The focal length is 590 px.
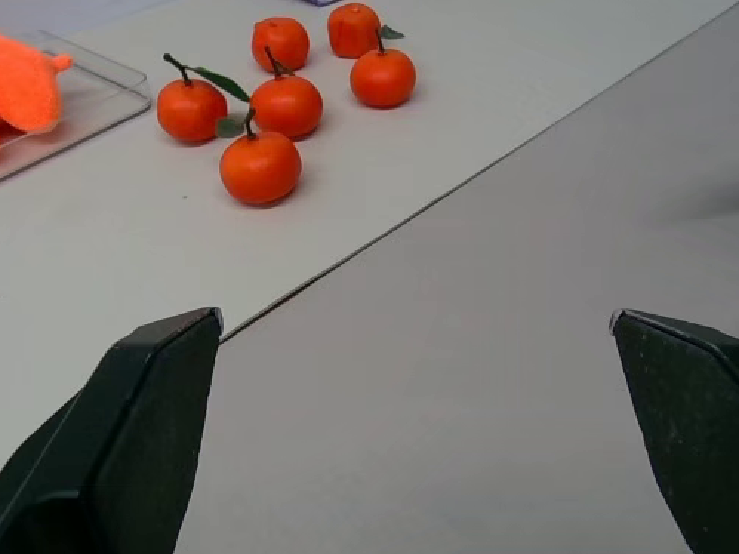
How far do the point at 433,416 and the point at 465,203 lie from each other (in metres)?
0.152

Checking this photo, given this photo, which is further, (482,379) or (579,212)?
(579,212)

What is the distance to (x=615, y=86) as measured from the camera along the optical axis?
0.431m

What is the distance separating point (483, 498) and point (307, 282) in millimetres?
142

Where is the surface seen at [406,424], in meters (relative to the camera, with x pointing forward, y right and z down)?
(0.224, 0.014, 0.057)

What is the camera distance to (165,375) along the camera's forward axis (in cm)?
7.4

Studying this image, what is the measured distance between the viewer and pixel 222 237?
326 mm

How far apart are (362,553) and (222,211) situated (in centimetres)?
22.0

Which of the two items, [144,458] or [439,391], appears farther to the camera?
[439,391]

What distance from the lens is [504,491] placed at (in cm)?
19.8

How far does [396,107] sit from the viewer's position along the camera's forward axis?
1.398 feet

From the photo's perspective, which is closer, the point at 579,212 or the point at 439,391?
the point at 439,391

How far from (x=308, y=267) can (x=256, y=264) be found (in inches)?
1.12

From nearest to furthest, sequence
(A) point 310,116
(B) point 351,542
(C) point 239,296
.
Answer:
(B) point 351,542 → (C) point 239,296 → (A) point 310,116

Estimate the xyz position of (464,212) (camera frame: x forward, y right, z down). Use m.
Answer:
(0.333, 0.054, -0.036)

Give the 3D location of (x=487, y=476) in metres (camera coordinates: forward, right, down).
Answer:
(0.203, 0.042, 0.070)

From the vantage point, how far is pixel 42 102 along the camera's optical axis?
39.3cm

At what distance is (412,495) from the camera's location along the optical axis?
20.2 centimetres

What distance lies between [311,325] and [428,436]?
8.3 centimetres

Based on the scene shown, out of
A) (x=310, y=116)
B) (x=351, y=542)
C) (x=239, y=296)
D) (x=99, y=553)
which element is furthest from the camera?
(x=310, y=116)

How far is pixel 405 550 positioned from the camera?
0.188 meters

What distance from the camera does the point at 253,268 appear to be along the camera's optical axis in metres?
0.304

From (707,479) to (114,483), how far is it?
73 millimetres
